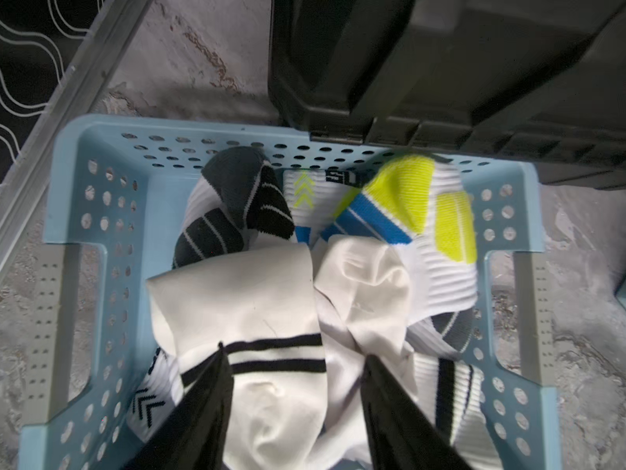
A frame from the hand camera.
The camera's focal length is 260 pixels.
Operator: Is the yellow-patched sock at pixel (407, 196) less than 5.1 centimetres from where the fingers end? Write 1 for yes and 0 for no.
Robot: 0
